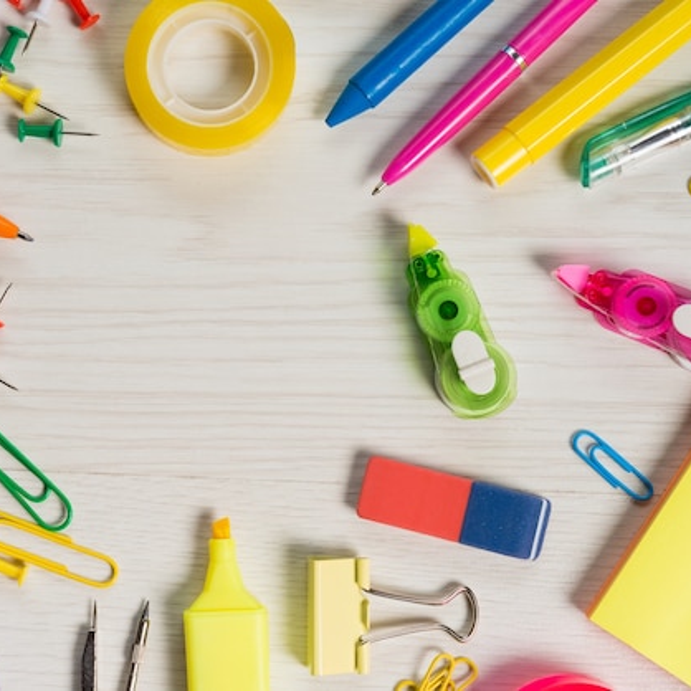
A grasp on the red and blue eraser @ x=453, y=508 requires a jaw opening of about 0.019 m.
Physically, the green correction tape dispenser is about 0.060 m in length.
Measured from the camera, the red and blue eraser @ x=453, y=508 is 0.485 m away.
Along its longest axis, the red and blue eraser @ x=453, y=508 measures 0.056 m.
